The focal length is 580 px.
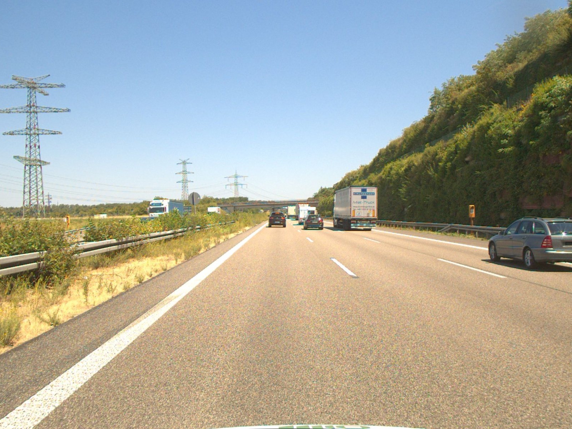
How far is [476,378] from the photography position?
18.0 feet

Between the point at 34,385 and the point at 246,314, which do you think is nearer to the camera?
the point at 34,385

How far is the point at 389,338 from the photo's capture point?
7155 millimetres

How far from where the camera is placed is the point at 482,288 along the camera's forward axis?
12.0 m

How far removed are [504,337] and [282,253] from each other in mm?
15244

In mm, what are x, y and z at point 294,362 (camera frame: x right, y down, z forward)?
(86, 1465, 5992)

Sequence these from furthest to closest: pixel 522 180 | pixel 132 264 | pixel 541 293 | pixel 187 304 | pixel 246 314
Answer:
pixel 522 180 → pixel 132 264 → pixel 541 293 → pixel 187 304 → pixel 246 314

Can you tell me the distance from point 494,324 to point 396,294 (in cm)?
315

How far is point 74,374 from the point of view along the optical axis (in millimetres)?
5492

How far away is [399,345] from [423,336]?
708mm

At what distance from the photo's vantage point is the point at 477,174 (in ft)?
154

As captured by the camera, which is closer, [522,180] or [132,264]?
[132,264]

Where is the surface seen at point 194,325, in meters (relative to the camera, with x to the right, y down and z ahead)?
(-1.25, 1.44, 7.91)

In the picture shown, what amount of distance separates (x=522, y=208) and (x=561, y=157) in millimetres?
6145

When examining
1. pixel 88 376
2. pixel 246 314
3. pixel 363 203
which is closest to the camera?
pixel 88 376

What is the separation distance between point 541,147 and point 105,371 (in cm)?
3600

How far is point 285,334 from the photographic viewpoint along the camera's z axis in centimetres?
740

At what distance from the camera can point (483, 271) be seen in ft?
51.5

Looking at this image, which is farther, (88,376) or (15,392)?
(88,376)

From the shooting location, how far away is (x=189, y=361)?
6.05 m

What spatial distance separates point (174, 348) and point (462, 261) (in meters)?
14.0

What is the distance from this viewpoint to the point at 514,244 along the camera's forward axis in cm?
1768

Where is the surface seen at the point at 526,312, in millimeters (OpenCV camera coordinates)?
(3773, 1474, 9014)
